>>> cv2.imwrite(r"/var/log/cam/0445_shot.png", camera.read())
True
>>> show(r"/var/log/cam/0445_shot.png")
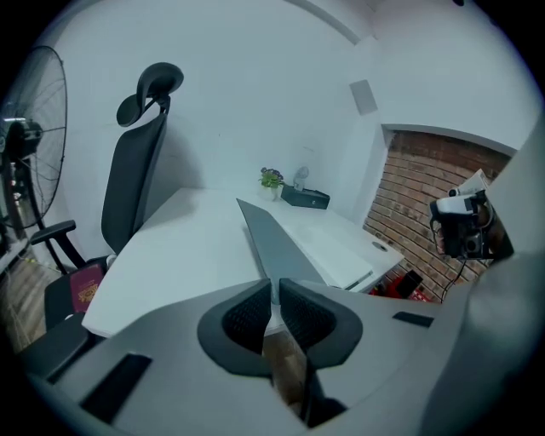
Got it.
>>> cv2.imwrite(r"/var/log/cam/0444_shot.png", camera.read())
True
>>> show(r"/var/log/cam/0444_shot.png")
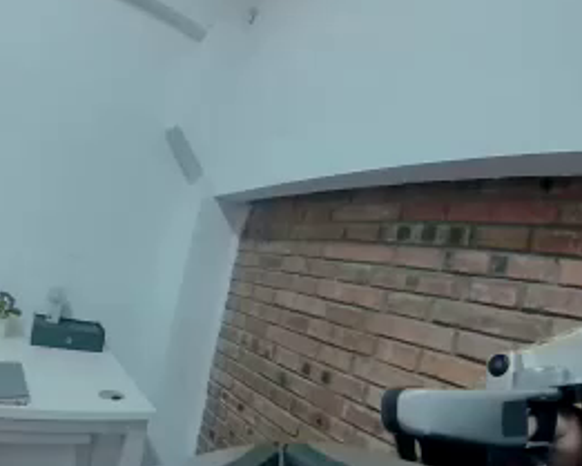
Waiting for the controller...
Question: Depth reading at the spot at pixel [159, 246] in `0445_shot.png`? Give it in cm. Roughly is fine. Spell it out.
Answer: eighteen centimetres

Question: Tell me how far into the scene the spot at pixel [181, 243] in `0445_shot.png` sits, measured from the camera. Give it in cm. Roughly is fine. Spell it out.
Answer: twenty-one centimetres

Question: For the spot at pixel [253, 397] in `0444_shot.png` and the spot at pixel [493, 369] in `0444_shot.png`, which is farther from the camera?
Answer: the spot at pixel [253, 397] in `0444_shot.png`

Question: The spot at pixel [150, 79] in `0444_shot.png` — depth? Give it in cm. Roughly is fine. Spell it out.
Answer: one hundred twenty-six centimetres

